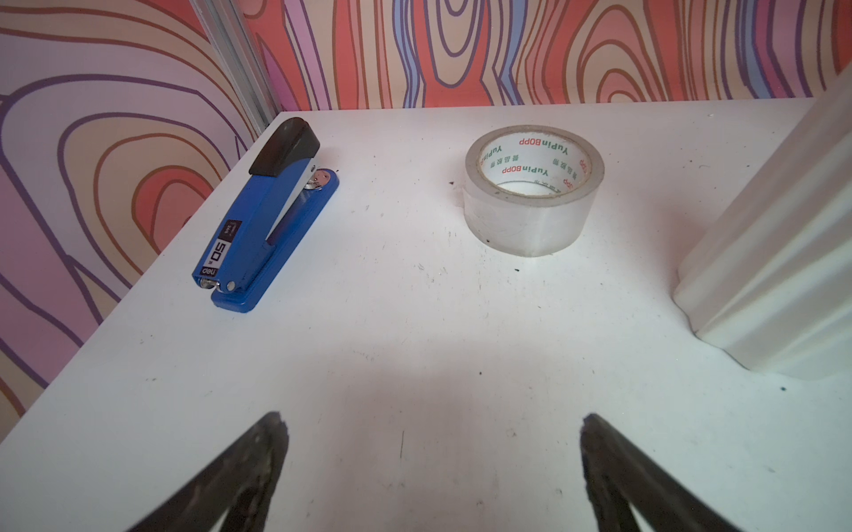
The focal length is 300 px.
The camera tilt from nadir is 40°.
